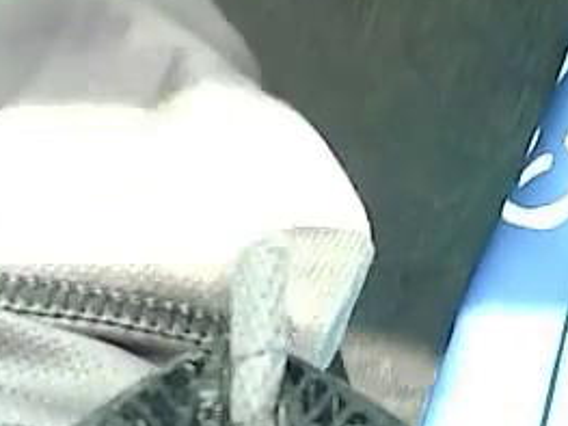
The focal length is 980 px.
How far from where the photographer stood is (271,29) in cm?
29.2

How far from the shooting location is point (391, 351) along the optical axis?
0.29m

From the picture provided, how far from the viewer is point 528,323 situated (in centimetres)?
24.8

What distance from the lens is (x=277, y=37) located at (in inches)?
11.48

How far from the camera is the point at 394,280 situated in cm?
29.3

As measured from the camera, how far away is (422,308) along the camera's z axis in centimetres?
29.3

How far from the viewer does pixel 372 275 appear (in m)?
0.29

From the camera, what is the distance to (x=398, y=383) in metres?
0.29

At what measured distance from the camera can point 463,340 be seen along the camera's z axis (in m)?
0.26
